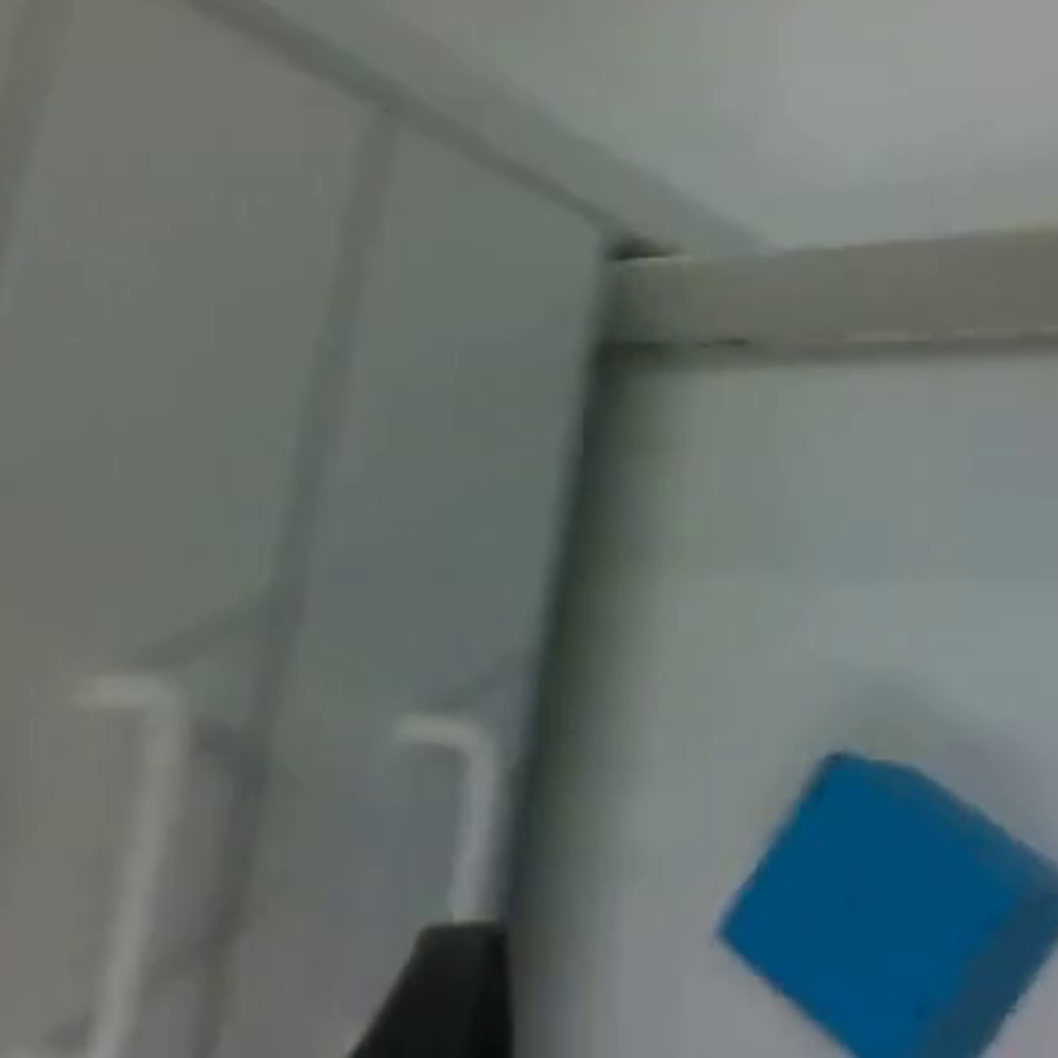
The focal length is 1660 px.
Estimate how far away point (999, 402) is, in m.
0.433
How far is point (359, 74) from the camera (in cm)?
32.9
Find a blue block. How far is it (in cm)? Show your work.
Pixel: (899, 915)
Edges: (777, 842), (1015, 1002)
Size in the image = √((1015 − 777)² + (1002 − 842)²) = 287 px
True size ≈ 6.5 cm
Depth = focal length × true size / size in the image = 1660 × 6.5 / 287 = 37.6 cm
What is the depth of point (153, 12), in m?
0.295
